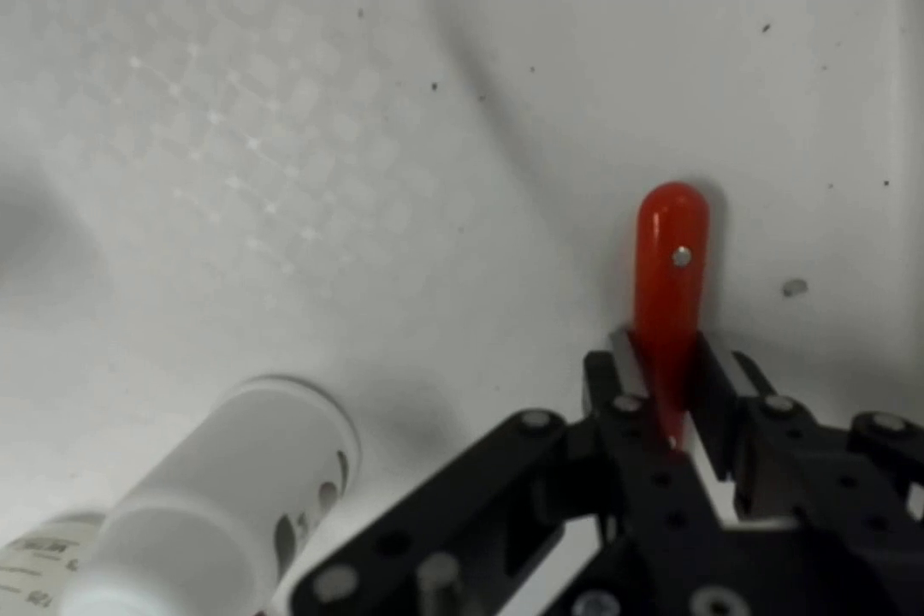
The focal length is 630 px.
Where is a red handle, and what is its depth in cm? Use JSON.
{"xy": [671, 231], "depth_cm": 15.0}
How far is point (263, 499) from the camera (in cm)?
14.6
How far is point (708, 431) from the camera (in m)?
0.160
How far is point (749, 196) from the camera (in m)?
0.160
